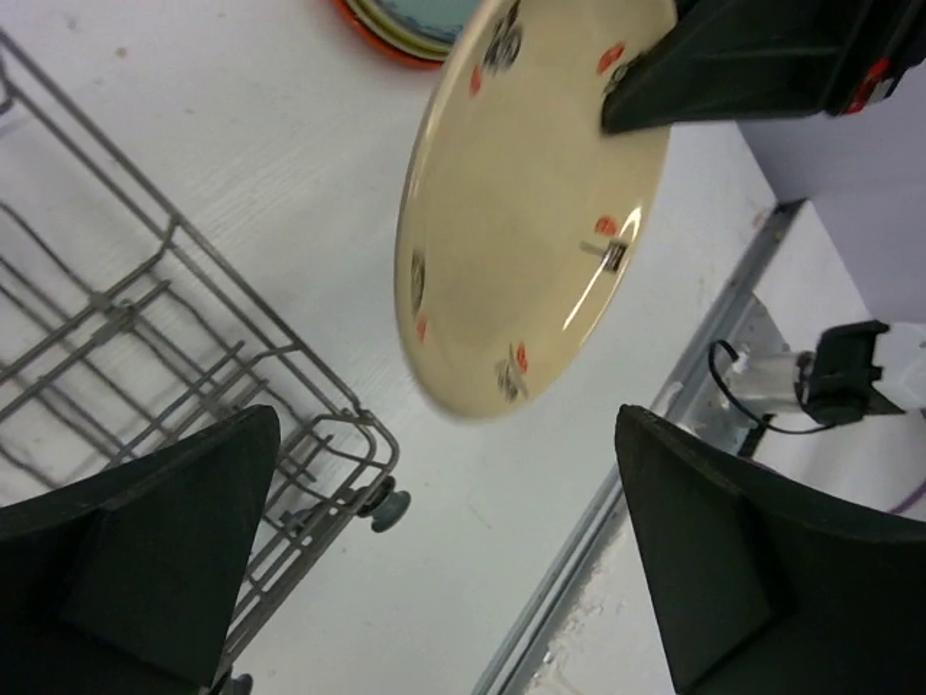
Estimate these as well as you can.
Q1. If someone blew on the rack located at (136, 348) from the side facing the middle of the photo, which way would it drift in the image, right or left?
A1. left

Q2. If a crop mistakenly cut the part of the rack located at (136, 348) out of the photo, which half was removed, right or left?
A2. left

